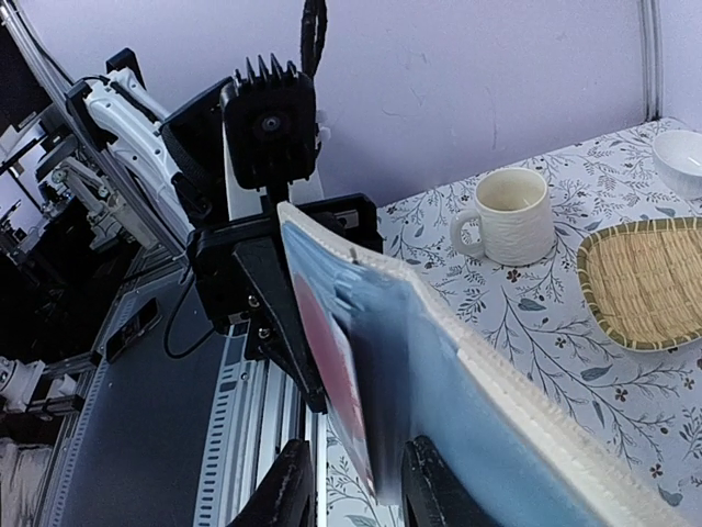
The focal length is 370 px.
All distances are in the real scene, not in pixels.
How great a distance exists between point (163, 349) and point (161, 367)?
4.2cm

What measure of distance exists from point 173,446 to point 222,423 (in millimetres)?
90

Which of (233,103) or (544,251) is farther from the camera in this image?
(544,251)

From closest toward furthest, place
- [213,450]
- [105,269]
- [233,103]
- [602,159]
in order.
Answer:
[233,103] → [213,450] → [602,159] → [105,269]

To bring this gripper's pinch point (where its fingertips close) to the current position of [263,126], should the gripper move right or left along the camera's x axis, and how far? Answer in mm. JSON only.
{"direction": "left", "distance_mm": 36}

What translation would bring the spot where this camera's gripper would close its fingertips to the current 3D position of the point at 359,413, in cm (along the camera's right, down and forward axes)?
(0.0, -1.1, 0.2)

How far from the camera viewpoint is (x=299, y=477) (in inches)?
3.06

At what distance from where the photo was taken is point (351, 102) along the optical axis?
0.577 m

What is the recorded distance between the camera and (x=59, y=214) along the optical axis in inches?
106.08

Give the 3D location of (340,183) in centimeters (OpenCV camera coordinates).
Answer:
(-2.2, -14.2, 67.7)

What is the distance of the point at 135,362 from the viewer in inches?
23.77

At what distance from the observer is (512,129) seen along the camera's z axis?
60.4 cm

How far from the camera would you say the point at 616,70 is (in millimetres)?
509

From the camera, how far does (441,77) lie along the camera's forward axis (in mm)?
547

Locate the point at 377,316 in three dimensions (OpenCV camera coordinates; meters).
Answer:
(0.006, 0.013, 0.087)

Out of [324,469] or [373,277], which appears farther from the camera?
[324,469]

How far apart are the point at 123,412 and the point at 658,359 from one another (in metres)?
0.752

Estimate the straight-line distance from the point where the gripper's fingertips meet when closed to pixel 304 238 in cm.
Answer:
6.4

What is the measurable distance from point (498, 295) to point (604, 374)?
15.8 centimetres

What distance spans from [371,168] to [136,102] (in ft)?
1.399

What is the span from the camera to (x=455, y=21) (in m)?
0.483

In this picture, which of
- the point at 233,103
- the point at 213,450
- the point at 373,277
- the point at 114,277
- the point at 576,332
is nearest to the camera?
the point at 373,277

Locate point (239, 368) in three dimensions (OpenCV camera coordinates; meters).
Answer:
(-0.158, 0.150, 0.494)

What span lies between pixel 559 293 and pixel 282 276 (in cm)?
35.0

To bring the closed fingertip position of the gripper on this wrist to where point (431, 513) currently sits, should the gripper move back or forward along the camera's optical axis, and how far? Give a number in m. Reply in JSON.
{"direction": "back", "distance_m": 0.032}

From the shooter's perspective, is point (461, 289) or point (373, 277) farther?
point (461, 289)

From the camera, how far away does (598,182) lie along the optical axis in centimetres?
46.6
